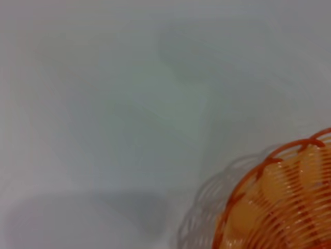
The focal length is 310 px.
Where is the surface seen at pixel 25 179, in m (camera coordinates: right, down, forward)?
(-0.097, 0.038, 0.225)

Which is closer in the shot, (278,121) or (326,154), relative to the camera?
(326,154)

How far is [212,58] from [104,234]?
6.55 inches

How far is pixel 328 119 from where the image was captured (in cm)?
25.9

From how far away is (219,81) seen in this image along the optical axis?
0.871ft

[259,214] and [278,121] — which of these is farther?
[278,121]

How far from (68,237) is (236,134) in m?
0.143

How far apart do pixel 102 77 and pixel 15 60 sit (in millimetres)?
73

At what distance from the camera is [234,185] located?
23.3 centimetres

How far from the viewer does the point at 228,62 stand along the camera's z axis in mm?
273

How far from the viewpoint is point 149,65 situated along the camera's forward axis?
10.52 inches

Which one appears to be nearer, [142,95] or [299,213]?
[299,213]

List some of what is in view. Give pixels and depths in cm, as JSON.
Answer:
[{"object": "basket", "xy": [282, 207], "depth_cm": 21.1}]

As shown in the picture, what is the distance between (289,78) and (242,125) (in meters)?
0.063

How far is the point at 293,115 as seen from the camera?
10.15 inches

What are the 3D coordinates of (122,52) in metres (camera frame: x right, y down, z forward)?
(-0.034, -0.063, 0.270)

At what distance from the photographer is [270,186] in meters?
0.207

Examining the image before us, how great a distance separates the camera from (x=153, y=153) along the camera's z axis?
238mm
